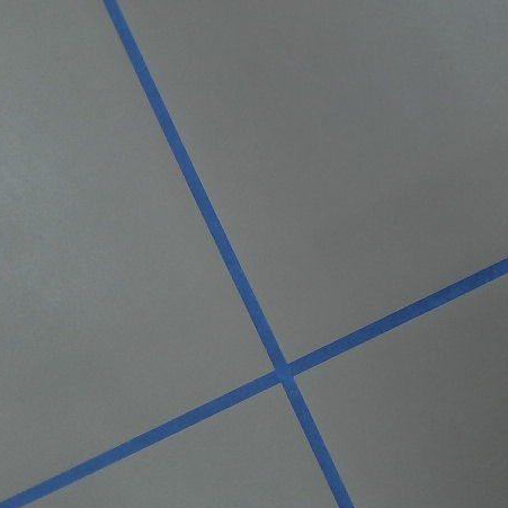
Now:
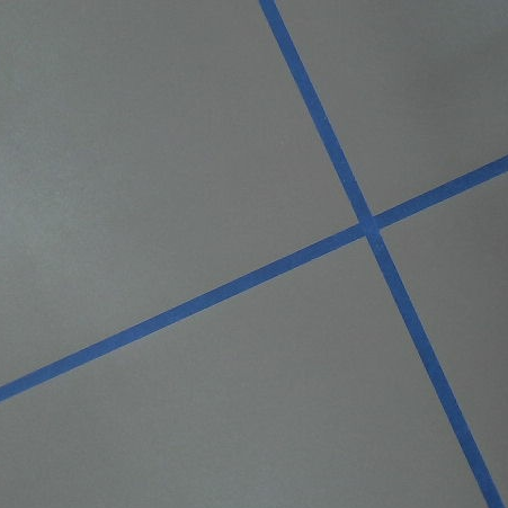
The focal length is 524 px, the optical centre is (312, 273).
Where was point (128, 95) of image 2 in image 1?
[59, 250]
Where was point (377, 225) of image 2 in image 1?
[292, 372]
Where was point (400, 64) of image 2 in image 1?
[308, 221]
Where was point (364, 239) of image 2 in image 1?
[279, 385]
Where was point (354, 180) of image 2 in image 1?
[269, 330]
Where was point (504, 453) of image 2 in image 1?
out of view
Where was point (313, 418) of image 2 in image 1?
out of view
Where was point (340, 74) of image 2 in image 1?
[254, 231]
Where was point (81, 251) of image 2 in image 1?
[15, 399]
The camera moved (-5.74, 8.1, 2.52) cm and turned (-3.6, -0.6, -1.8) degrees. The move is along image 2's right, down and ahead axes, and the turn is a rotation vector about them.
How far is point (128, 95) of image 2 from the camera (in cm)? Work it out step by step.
Match in image 1: (59, 250)
Lens distortion: small
Corrected for the turn = (59, 250) rotated by (3.6, 0.6, 1.8) degrees = (66, 209)
Shift in y = 209 - 95 = 114 px
Pixels from centre = 209 - 273 = -64 px
Depth = (focal length · move down - pixels from centre · move ahead) / shift = (524 · 8.1 - (-64) · 2.52) / 114 = (4244.4 - (-161.28)) / 114 = 4405.68 / 114 = 38.6 cm
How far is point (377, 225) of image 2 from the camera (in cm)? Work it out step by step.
Match in image 1: (292, 372)
Lens distortion: small
Corrected for the turn = (292, 372) rotated by (3.6, 0.6, 1.8) degrees = (295, 338)
Shift in y = 338 - 225 = 113 px
Pixels from centre = 338 - 273 = 65 px
Depth = (focal length · move down - pixels from centre · move ahead) / shift = (524 · 8.1 - 65 · 2.52) / 113 = (4244.4 - 163.8) / 113 = 4080.6 / 113 = 36.1 cm
